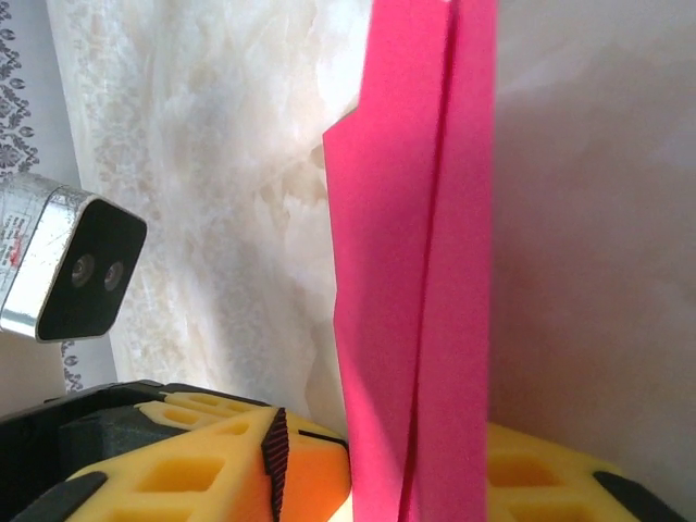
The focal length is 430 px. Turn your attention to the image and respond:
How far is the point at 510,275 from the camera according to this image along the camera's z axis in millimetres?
83

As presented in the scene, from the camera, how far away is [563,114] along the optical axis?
71 mm

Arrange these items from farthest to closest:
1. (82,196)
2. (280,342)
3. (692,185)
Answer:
(280,342) > (82,196) > (692,185)

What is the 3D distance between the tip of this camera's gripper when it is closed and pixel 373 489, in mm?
30

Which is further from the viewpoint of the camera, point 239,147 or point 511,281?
point 239,147

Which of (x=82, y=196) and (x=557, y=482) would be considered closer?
(x=557, y=482)

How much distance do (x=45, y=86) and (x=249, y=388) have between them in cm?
56.3

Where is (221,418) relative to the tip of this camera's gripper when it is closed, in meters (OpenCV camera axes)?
(-0.039, 0.011, 0.037)

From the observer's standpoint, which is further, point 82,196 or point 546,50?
point 82,196

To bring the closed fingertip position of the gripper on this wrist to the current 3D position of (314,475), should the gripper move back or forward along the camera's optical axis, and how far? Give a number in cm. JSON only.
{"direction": "forward", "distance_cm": 2.5}

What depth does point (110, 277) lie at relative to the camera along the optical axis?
14.1cm

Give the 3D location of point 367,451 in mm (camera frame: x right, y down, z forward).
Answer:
(5, 48, 111)

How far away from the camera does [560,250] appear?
7.5 cm

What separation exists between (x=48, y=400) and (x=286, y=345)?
78 mm

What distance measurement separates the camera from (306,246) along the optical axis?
139 millimetres

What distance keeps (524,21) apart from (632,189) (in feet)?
0.11

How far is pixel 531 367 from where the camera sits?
8.3 cm

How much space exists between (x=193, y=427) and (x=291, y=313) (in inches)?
2.04

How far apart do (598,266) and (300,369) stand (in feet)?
0.36

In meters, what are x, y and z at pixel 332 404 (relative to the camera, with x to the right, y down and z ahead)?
(-0.005, 0.046, 0.142)

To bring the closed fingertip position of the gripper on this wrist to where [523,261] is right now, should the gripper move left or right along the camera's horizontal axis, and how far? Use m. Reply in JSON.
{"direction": "right", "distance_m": 0.033}

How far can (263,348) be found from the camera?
17.8 centimetres

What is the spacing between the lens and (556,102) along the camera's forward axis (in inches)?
2.80

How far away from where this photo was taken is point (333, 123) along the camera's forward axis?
0.12 meters

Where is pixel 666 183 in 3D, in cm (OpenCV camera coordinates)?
(4.6, -1.2, 6.1)

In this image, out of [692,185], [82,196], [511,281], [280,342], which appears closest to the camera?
[692,185]

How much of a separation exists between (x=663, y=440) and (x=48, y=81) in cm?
69.7
